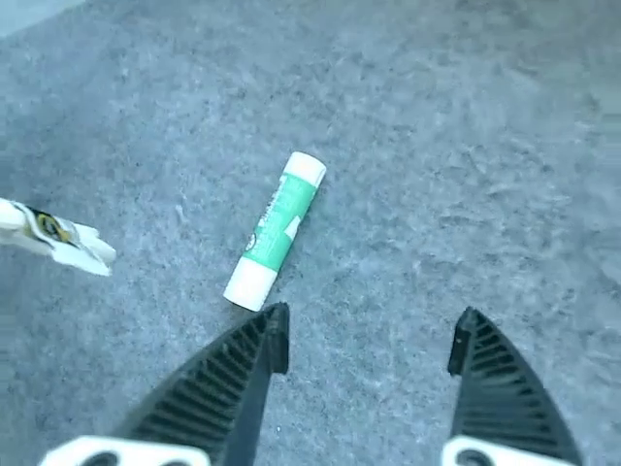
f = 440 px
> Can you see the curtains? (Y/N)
N
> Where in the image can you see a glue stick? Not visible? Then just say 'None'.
274,229
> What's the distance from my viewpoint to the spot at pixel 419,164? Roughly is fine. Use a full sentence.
The distance between the lens and the spot at pixel 419,164 is 22 cm.
